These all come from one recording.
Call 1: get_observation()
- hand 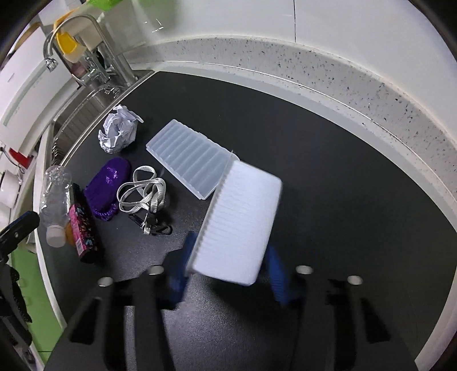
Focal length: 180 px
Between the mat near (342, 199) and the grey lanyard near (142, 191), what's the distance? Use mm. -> 197 millimeters
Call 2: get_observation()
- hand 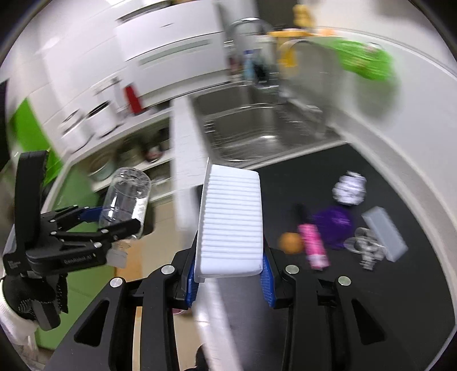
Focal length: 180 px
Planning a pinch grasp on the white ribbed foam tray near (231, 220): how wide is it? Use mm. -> 39 millimeters
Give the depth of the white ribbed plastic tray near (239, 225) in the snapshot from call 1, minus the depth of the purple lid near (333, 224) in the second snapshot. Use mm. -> -171 millimeters
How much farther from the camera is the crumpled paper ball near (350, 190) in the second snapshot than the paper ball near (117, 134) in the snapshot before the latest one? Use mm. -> 85 millimeters
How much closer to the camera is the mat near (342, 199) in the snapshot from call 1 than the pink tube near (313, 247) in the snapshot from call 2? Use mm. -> 104 millimeters
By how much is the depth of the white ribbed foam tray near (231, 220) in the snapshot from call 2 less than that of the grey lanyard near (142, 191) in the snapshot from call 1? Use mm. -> 67 millimeters
